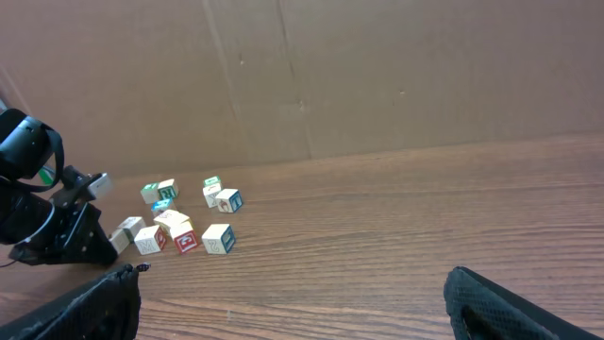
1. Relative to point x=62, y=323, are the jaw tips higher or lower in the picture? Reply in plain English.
In the picture, the jaw tips appear higher than point x=62, y=323.
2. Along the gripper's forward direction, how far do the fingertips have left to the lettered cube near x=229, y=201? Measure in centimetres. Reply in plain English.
Looking down the gripper's axis, the fingertips are behind the lettered cube near x=229, y=201 by 36.7 cm.
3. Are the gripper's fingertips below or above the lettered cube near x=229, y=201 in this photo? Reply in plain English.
The gripper's fingertips appear below the lettered cube near x=229, y=201 in the photo.
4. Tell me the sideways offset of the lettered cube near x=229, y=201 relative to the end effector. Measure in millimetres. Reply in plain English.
The arm's lateral step to align the jaws with the lettered cube near x=229, y=201 is 118 mm left.
